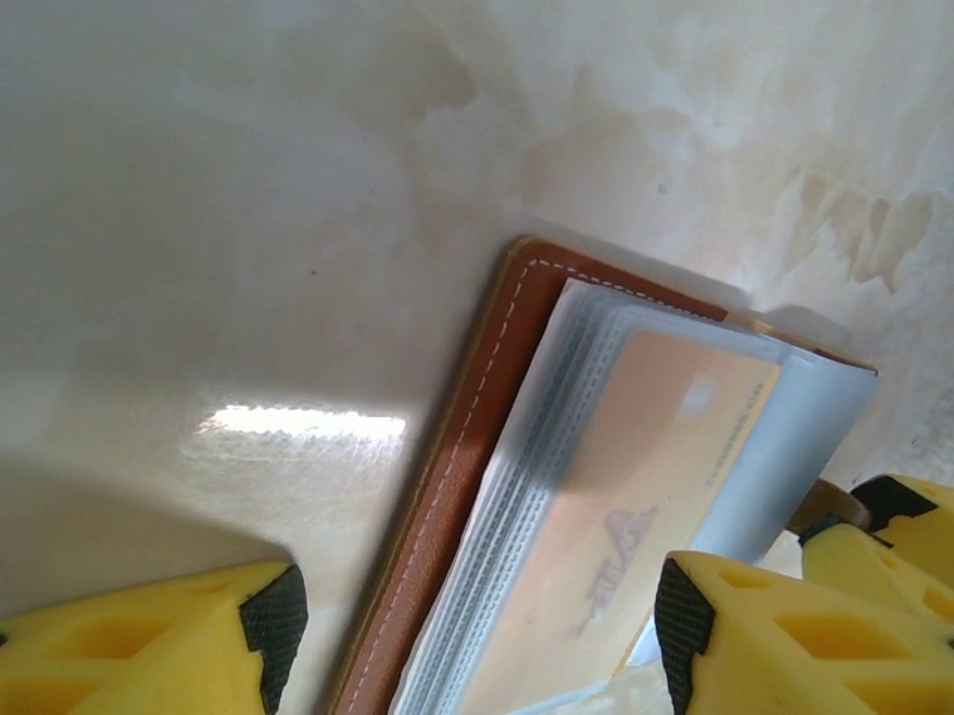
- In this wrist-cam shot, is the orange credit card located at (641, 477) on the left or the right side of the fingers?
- right
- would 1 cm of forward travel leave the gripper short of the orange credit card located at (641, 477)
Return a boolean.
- true
